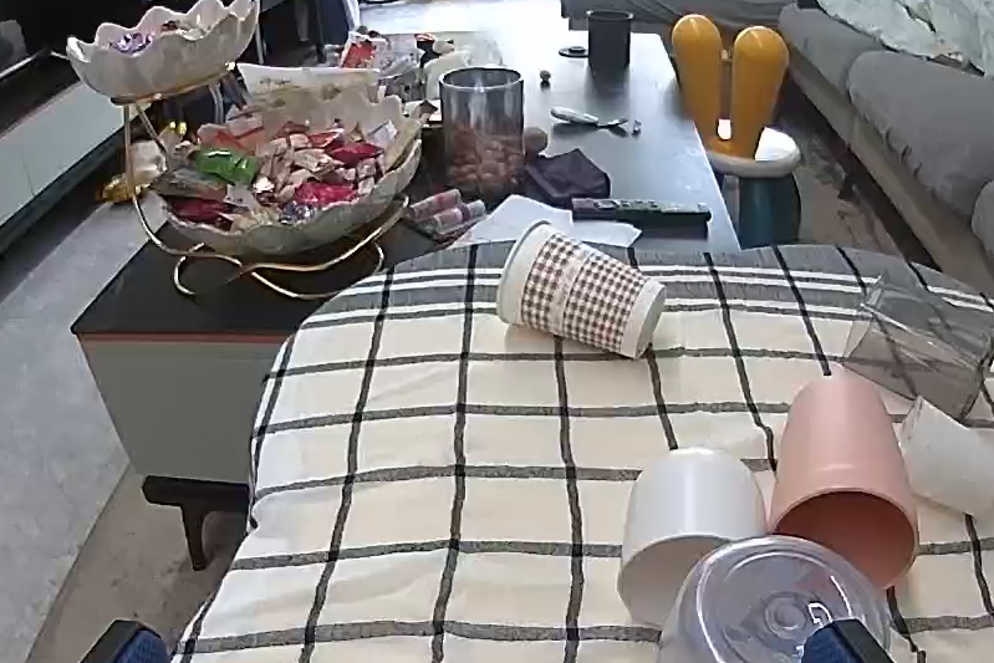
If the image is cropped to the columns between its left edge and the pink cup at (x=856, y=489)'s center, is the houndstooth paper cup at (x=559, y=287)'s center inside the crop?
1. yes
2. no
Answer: 1.
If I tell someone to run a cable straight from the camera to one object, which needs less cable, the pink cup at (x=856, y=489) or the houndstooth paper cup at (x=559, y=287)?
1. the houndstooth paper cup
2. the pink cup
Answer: 2.
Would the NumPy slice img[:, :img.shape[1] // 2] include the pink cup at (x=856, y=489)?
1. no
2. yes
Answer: 1.
